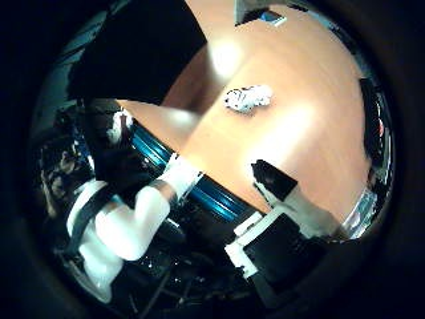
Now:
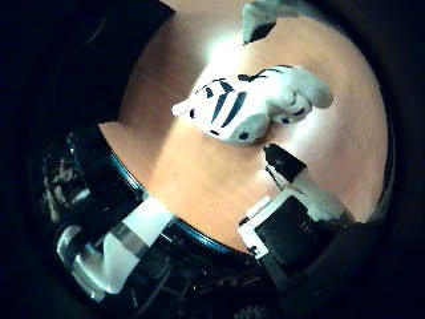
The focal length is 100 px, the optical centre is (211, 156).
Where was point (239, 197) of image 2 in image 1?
[245, 142]
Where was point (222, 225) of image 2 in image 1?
[235, 168]
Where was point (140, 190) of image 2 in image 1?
[162, 165]
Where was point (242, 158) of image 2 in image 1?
[245, 121]
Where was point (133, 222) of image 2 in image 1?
[168, 177]
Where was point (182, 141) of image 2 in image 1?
[216, 115]
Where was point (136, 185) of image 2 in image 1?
[159, 161]
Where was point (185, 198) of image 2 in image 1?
[212, 150]
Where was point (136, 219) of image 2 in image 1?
[169, 175]
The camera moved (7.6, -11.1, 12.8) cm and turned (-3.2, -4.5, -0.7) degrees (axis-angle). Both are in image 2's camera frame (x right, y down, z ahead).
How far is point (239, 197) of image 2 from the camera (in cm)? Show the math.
Match in image 1: (245, 142)
Lens distortion: small
Corrected for the turn = (245, 142) rotated by (3.2, 4.5, 0.7) degrees = (255, 136)
Shift in y = 136 - 197 = -61 px
Pixels from centre = 136 - 156 = -20 px
Depth = (focal length · move down - pixels from centre · move ahead) / shift = (100 · (-11.1) - (-20) · 12.8) / (-61) = (-1110 - (-256)) / (-61) = -854 / (-61) = 14.0 cm
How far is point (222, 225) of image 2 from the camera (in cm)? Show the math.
Match in image 1: (235, 168)
Lens distortion: too large to triangulate
Estimated depth ≈ 16.8 cm
